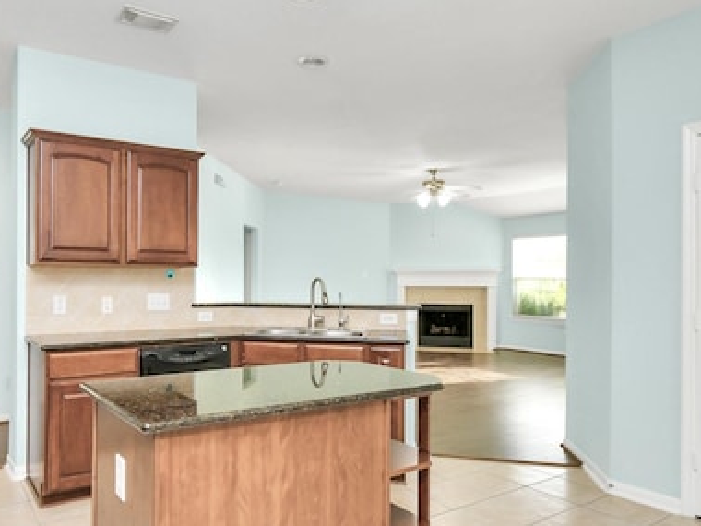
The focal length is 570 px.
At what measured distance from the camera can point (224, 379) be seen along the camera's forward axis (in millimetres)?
1948

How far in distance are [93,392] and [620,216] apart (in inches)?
126

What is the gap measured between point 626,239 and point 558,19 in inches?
52.5

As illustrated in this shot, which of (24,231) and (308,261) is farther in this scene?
(308,261)

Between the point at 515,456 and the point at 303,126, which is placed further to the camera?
the point at 303,126

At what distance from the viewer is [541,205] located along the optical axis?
9930 mm

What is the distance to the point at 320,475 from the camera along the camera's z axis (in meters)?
1.71

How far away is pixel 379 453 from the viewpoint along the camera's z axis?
1.88m

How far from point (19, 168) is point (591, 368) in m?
3.94

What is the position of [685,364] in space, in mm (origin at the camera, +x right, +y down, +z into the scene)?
(1781, 556, 3386)

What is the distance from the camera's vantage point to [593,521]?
10.5ft

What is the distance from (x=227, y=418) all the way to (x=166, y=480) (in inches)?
8.8

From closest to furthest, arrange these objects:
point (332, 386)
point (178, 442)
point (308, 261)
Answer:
point (178, 442), point (332, 386), point (308, 261)

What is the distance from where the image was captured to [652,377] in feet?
11.6

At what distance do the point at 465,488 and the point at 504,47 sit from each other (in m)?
2.75

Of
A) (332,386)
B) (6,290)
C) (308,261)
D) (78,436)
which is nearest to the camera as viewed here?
(332,386)

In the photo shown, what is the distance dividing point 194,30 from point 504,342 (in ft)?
28.7

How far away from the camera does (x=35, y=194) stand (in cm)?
320

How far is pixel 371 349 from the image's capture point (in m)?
3.66

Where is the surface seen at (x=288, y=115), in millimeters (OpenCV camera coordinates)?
(-577, -1315, 5080)

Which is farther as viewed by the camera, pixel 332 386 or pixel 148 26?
pixel 148 26

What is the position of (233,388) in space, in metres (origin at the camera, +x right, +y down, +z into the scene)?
(-0.38, 0.41, 1.79)

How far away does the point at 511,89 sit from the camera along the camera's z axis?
15.2ft
